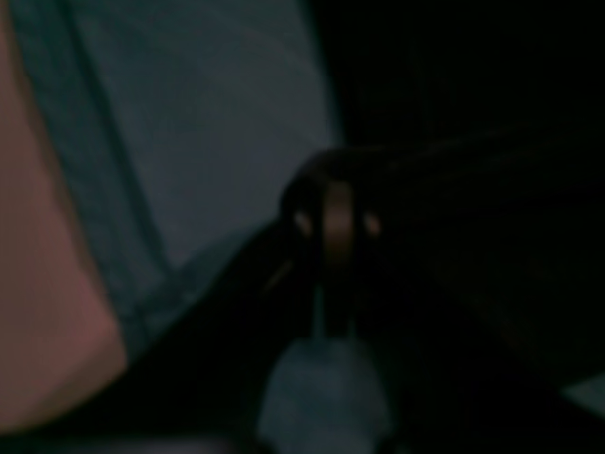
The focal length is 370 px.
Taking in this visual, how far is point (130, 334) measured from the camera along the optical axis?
165 millimetres

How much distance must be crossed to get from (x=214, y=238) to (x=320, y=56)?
0.274 ft

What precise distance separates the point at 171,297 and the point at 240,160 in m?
0.065

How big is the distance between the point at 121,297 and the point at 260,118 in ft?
0.315

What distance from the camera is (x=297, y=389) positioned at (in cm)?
15.9

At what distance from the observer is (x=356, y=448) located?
0.157 metres

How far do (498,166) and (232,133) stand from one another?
0.103m

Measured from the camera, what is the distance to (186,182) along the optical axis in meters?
0.155

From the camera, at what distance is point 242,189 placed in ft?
0.501

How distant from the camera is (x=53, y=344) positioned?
0.172 m

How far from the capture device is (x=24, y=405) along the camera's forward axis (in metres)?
0.178

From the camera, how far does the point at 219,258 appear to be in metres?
0.157

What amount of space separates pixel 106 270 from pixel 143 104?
0.232ft

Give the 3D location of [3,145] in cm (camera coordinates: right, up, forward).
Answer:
(-12.4, 3.4, 16.5)

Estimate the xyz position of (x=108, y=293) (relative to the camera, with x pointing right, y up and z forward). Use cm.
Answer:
(-8.2, -2.9, 16.5)

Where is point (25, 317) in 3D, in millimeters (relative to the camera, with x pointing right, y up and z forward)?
(-123, -40, 173)

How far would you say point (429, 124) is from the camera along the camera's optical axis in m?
0.138

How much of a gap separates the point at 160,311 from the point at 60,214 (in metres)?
0.059
